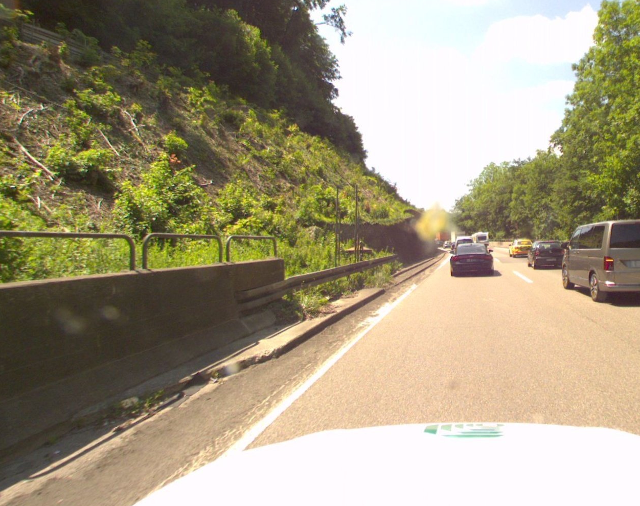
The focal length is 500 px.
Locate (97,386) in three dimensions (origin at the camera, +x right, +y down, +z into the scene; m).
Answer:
(-1.87, 1.17, 5.22)

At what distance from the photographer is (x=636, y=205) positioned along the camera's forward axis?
27.4 m

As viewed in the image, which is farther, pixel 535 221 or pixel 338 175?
pixel 535 221

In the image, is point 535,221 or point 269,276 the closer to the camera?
point 269,276

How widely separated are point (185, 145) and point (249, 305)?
18.4 metres

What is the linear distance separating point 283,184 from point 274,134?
378 inches

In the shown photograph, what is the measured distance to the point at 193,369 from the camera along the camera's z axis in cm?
635

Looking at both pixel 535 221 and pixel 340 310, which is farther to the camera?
pixel 535 221

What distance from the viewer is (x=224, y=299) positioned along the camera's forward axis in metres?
7.53

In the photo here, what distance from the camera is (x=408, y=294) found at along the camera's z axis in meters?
14.7

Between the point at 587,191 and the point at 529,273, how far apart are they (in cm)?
3262

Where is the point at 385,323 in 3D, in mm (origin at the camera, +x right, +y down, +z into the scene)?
(1304, 1336, 9582)

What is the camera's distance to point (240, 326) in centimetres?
790

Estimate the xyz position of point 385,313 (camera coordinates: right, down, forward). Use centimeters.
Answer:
(151, 130, 1096)

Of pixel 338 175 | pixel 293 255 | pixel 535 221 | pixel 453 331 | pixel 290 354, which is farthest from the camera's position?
pixel 535 221

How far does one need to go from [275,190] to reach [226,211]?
751 centimetres

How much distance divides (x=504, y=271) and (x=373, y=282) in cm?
1024

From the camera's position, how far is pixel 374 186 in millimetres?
56680

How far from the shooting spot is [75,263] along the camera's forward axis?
10.5 metres

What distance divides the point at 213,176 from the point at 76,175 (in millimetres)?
8246

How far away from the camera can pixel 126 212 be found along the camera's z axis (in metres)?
14.7

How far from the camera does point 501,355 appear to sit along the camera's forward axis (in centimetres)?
629

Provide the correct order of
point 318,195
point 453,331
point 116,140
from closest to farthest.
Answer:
point 453,331 < point 116,140 < point 318,195
